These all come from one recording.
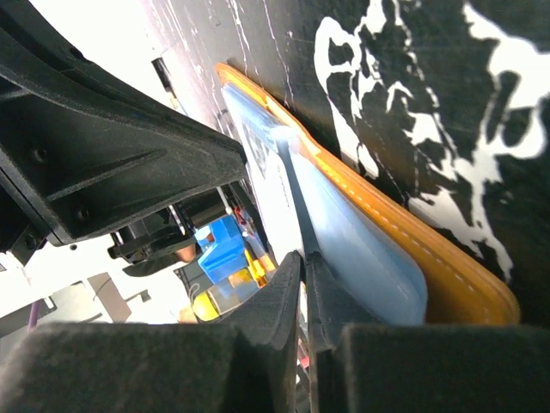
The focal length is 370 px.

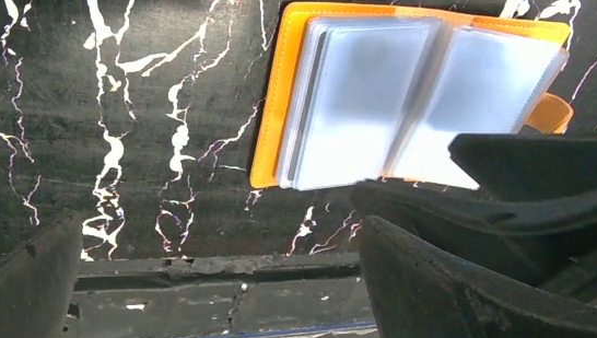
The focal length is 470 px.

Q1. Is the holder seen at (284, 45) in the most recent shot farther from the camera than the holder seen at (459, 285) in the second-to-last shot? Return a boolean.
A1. true

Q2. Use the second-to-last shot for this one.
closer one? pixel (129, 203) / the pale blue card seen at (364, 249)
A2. pale blue card seen at (364, 249)

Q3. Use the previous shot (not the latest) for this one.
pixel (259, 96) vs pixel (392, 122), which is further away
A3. pixel (259, 96)

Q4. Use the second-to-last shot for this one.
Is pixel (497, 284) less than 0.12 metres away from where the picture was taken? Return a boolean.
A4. true

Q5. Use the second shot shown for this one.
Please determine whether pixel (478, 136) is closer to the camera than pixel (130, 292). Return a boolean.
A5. true

